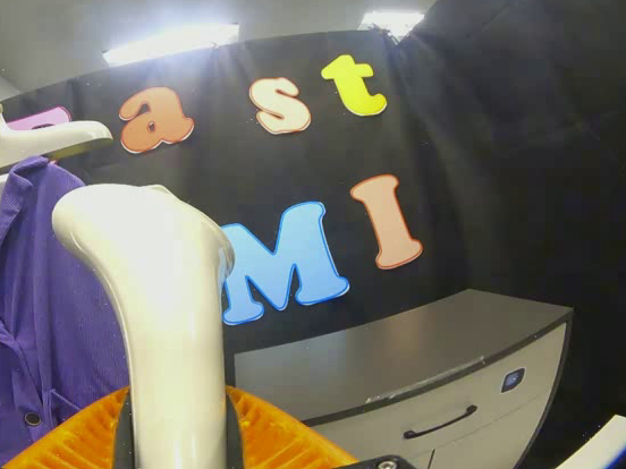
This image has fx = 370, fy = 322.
**Of the grey drawer cabinet at column 414, row 383 and the glossy cream plastic steamer handle at column 165, row 338, which is a longer way from the camera?
1. the glossy cream plastic steamer handle
2. the grey drawer cabinet**
2

**How far back from the lens is the purple button-front garment at column 17, row 315?
1. 10 cm
2. 33 cm
3. 61 cm
4. 18 cm**
2

**I want to know how far the spot at pixel column 193, row 82 is from the camera.
1. 163 cm
2. 71 cm
3. 107 cm
4. 248 cm**
3

